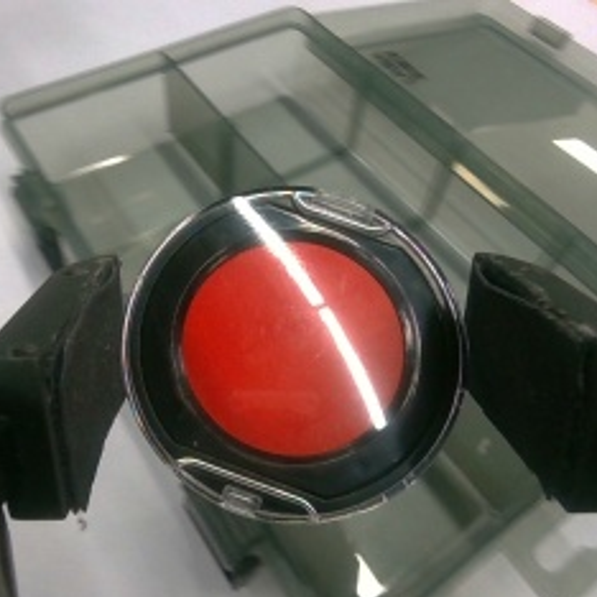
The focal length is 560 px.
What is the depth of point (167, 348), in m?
0.091
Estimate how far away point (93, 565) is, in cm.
15.0
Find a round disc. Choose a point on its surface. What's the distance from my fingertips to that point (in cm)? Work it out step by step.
Where the fingertips would meet: at (298, 338), depth ~ 11.2 cm
Round disc: at (297, 350), depth ~ 8.9 cm
Forward = object depth - fingertip depth = 8.9 - 11.2 = -2.3 cm
Right of the fingertips ~ -0.2 cm
Down from the fingertips ~ 0.1 cm
Distance = sqrt(forward**2 + right**2 + down**2) = sqrt((-2.3)**2 + (-0.2)**2 + 0.1**2) = 2.3 cm
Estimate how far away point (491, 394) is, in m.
0.093
